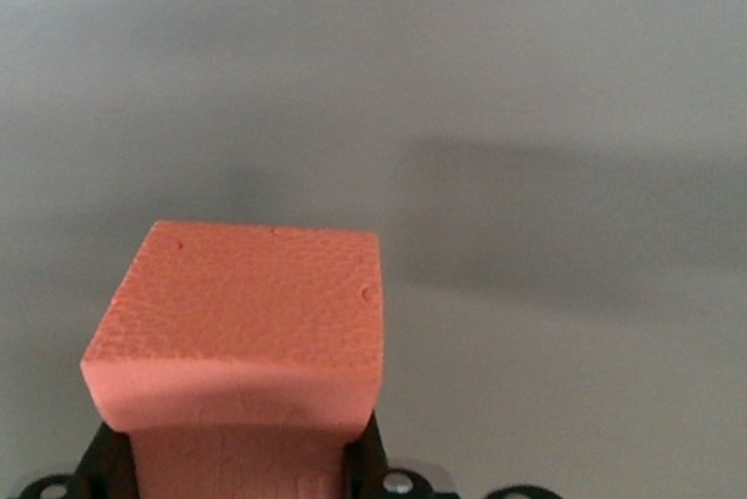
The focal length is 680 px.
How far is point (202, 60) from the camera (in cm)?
28.3
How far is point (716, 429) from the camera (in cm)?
27.5
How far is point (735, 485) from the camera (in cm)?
28.1
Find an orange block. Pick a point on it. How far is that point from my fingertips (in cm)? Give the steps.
Where the fingertips would meet: pixel (243, 426), depth ≈ 16.4 cm
Orange block: pixel (231, 359), depth ≈ 12.6 cm
Forward = object depth - fingertip depth = 12.6 - 16.4 = -3.8 cm
Right of the fingertips ≈ 0.0 cm
Down from the fingertips ≈ -2.6 cm
Straight-line distance = √(forward² + right² + down²) = √((-3.8)² + 0.0² + (-2.6)²) = 4.6 cm
